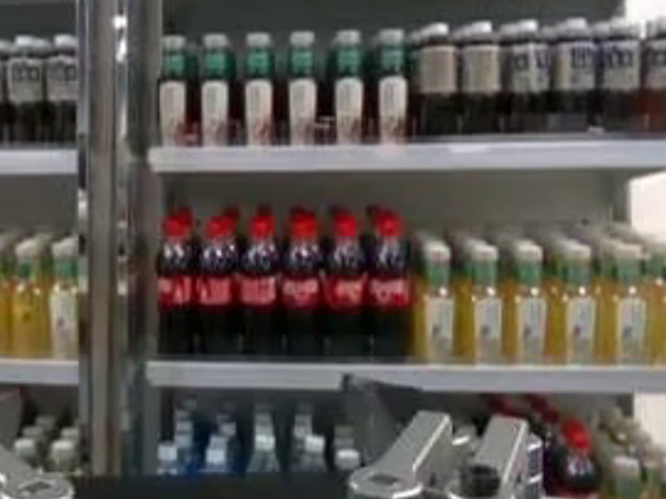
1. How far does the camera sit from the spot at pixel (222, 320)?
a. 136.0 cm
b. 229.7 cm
a
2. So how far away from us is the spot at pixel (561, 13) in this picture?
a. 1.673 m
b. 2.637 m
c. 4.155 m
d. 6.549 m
a
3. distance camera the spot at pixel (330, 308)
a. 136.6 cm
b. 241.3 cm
a
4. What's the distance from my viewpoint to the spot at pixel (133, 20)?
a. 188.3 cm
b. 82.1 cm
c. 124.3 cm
c
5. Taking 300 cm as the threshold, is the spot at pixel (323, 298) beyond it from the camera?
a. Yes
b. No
b
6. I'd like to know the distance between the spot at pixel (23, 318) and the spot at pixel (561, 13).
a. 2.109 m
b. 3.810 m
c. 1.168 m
c
